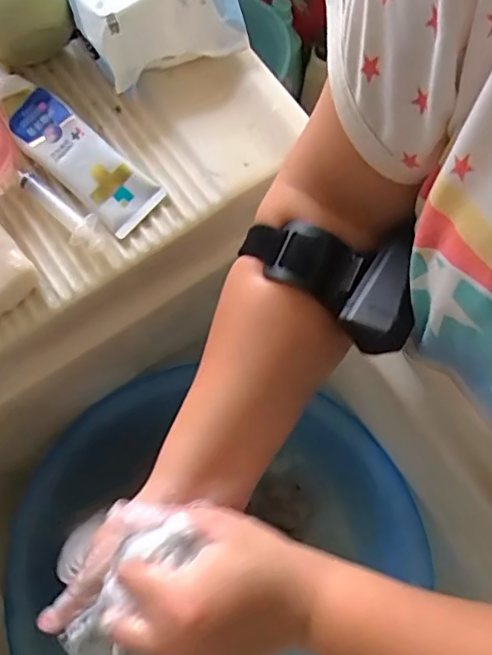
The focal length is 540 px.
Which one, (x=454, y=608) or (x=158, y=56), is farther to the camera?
(x=158, y=56)

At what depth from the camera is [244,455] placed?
0.988 feet

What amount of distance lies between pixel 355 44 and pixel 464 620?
0.891ft

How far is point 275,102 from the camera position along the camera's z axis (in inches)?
16.70

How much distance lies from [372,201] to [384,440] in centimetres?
26.0

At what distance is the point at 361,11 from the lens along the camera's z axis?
9.92 inches

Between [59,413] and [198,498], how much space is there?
232mm

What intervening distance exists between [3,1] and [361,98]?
10.83 inches

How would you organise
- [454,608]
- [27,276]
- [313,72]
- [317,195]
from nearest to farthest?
[454,608] < [317,195] < [27,276] < [313,72]

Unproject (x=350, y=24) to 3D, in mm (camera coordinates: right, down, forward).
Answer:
(47, -135, 261)

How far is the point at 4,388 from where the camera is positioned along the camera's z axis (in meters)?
0.405

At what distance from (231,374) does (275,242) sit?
79 mm

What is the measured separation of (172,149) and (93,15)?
102 mm

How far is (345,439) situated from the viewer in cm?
49.0

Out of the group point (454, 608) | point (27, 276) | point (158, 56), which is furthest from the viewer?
point (158, 56)

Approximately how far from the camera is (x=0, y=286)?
0.365 m

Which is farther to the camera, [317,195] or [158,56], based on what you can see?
[158,56]

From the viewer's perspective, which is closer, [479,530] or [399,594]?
[399,594]

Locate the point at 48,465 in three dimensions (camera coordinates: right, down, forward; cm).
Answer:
(-18.1, 12.8, 48.5)

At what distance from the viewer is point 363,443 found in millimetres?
489

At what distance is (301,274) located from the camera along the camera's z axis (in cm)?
30.4

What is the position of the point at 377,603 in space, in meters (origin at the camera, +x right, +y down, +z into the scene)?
(0.065, 0.138, 0.259)

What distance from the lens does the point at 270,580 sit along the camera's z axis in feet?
0.843
